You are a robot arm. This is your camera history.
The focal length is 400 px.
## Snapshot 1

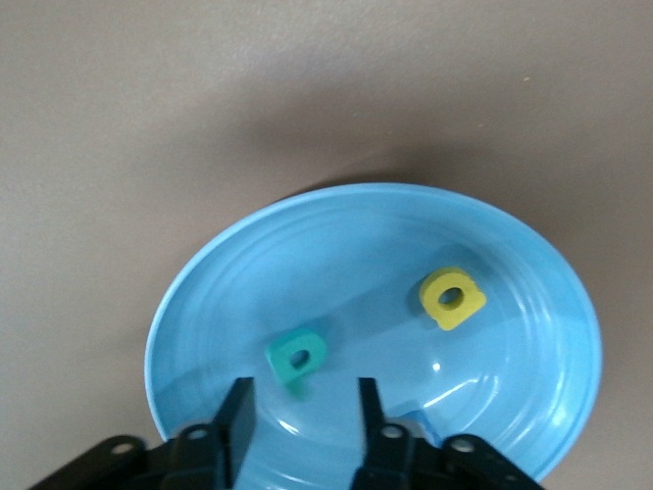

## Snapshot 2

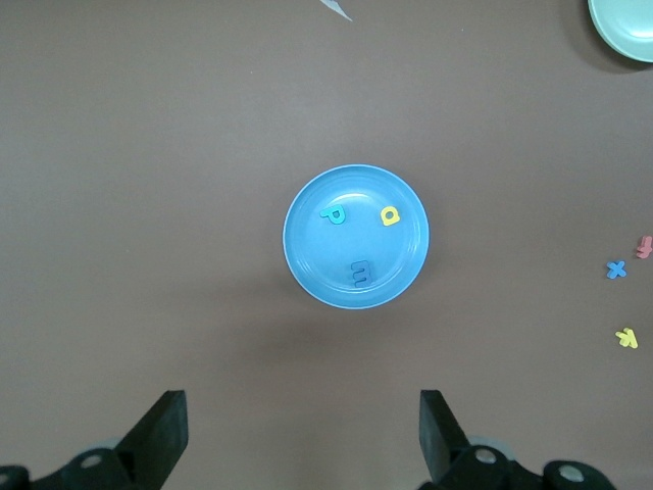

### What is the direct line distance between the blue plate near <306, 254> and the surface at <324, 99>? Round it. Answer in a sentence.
As the crow flies, the blue plate near <306, 254> to the surface at <324, 99> is 0.21 metres.

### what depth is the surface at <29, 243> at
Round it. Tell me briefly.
The depth of the surface at <29, 243> is 0.54 metres.

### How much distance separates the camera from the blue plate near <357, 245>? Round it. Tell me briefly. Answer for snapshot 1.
The depth at the blue plate near <357, 245> is 0.16 metres.

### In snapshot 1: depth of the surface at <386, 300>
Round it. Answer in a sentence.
The distance from the camera to the surface at <386, 300> is 0.18 metres.

